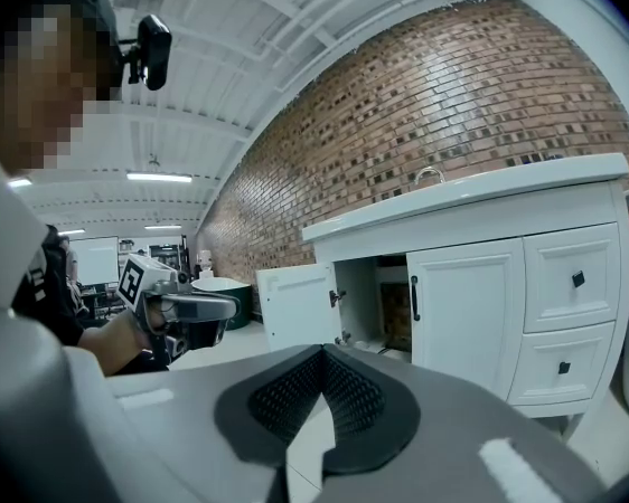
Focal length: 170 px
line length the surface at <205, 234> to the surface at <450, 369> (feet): 18.0
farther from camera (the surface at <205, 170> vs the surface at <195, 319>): surface at <205, 170>
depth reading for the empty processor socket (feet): Empty processor socket not visible.
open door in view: True.
